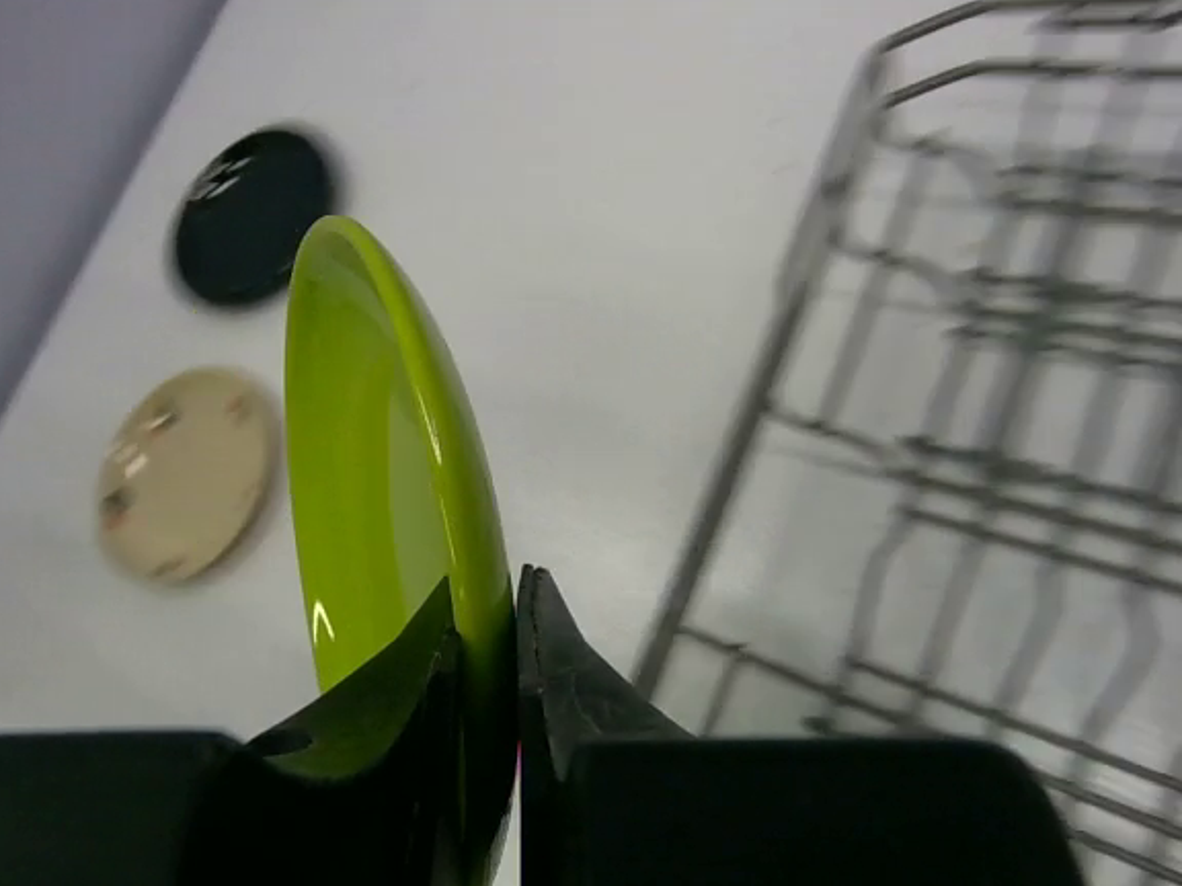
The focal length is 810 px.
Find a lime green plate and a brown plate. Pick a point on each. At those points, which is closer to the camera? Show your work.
Lime green plate: pixel (395, 509), depth ≈ 21.3 cm
Brown plate: pixel (189, 458), depth ≈ 53.2 cm
Depths: 21.3 < 53.2
Answer: lime green plate
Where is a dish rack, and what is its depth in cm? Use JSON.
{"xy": [947, 558], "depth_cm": 34.4}
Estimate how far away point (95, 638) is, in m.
0.523
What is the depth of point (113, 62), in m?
0.710
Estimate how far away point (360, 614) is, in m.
0.226
